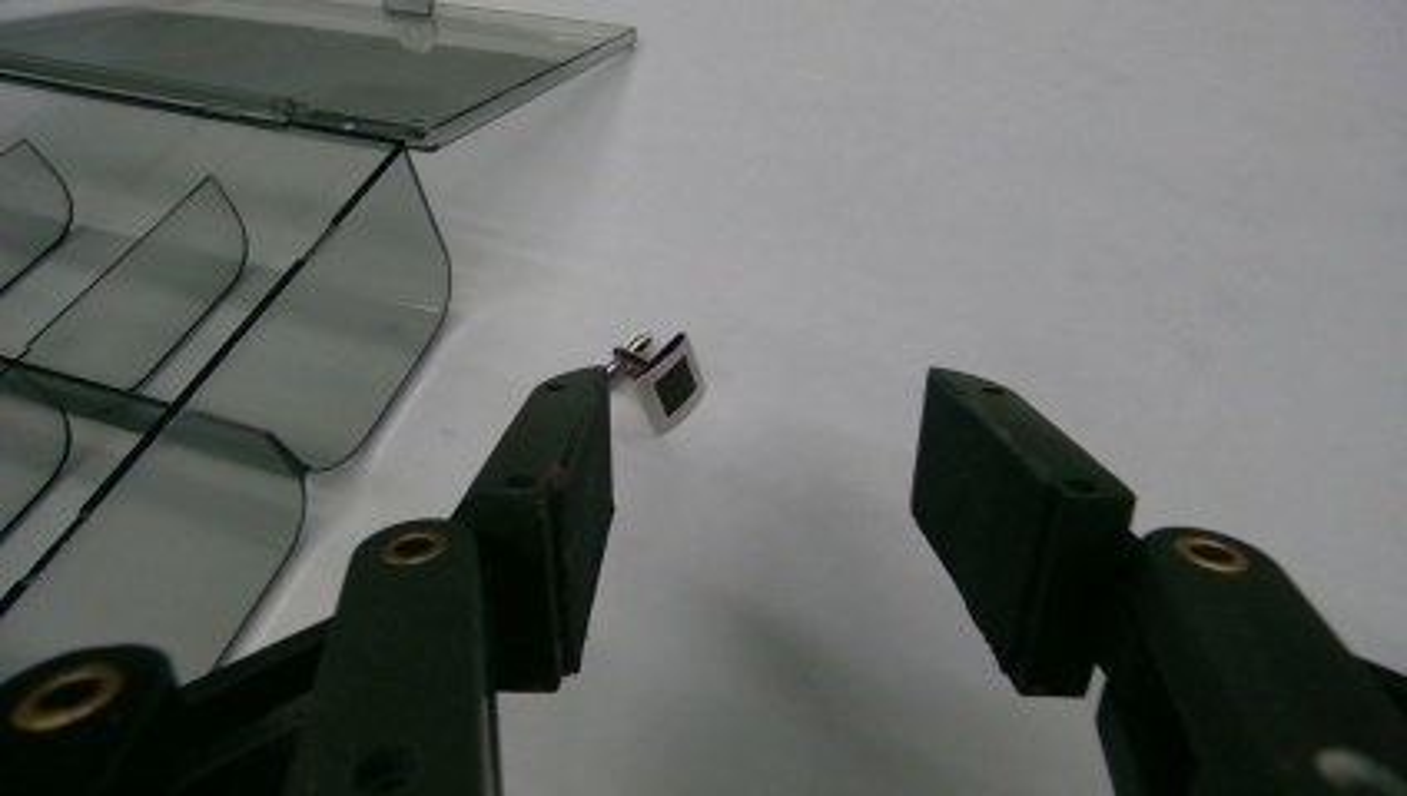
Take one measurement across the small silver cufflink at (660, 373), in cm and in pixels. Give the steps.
Real size ~ 1.4 cm
Edges: (639, 393), (688, 348)
Size in the image = sqrt((688 - 639)**2 + (393 - 348)**2) = 67 px
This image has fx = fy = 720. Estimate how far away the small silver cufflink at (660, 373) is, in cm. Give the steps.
Distance = focal length * real size / size in the image = 720 * 1.4 / 67 = 15.0 cm
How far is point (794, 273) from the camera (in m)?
0.181
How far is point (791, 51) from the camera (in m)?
0.240
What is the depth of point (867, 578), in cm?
13.6
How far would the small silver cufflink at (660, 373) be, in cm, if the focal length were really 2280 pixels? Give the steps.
Distance = focal length * real size / size in the image = 2280 * 1.4 / 67 = 47.6 cm
